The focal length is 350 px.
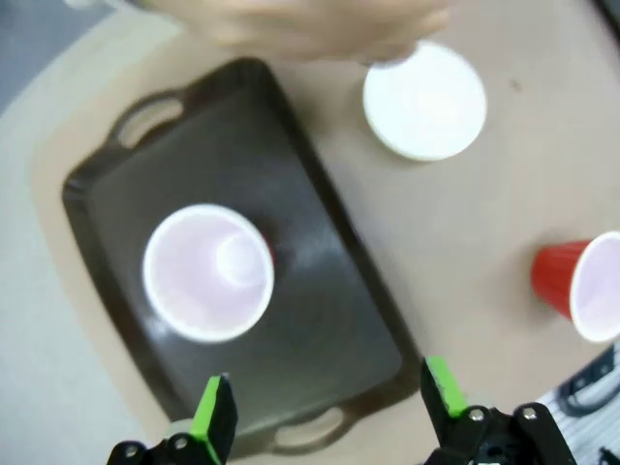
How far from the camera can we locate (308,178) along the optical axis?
0.34m

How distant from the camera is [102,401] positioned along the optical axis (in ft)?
1.18

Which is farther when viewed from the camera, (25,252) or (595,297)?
(25,252)

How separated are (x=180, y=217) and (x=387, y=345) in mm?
238

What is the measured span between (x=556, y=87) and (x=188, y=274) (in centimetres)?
45.2

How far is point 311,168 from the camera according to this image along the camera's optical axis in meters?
0.34

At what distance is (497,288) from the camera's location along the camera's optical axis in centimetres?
33.3

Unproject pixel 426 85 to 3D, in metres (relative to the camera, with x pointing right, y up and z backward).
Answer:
(0.113, 0.140, -0.284)

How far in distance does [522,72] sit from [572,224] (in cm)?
18.3

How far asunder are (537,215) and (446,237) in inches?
4.45

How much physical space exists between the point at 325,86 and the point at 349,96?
0.084ft

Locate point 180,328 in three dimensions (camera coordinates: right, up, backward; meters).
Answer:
(-0.085, -0.062, -0.230)

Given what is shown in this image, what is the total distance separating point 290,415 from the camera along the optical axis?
0.35 m

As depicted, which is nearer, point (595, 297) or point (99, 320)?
point (595, 297)

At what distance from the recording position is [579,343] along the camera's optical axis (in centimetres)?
31.6

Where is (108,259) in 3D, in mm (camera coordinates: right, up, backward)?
(-213, -21, -348)

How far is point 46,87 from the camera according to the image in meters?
0.33

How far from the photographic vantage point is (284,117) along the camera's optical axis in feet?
1.10

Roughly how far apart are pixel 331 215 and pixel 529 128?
0.804 ft

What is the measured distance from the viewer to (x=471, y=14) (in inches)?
12.17
